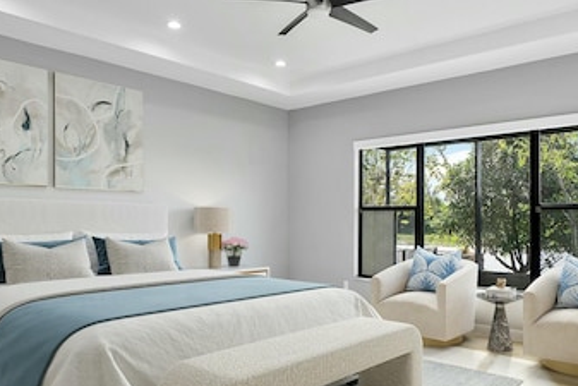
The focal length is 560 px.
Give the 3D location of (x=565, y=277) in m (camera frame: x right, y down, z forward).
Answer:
(2.11, 0.64, 4.15)

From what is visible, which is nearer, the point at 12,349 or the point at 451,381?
the point at 12,349

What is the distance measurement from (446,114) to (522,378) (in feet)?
8.60

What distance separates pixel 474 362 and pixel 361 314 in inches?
46.1

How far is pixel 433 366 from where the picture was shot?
3.95 meters

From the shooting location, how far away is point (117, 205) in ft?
16.1

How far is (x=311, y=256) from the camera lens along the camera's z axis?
648 cm

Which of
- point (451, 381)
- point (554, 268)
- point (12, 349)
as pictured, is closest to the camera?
point (12, 349)

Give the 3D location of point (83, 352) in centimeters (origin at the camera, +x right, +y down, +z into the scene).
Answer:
(-81, 63, 224)

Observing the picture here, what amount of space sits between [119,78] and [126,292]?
2581 millimetres

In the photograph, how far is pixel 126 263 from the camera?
14.0 feet

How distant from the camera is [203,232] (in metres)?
5.63

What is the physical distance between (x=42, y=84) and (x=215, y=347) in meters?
2.99

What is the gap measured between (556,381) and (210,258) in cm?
336

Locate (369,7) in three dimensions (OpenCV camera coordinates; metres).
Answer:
(0.59, -1.35, 4.13)

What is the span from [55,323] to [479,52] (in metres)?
3.71

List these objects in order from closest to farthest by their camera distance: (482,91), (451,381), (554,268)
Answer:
(451,381), (554,268), (482,91)

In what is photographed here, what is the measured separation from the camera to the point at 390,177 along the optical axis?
6.01 metres

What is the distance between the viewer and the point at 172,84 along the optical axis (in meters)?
5.56

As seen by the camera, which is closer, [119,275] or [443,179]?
[119,275]

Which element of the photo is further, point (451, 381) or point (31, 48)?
point (31, 48)

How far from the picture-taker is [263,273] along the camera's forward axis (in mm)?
5484

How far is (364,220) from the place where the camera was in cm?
617
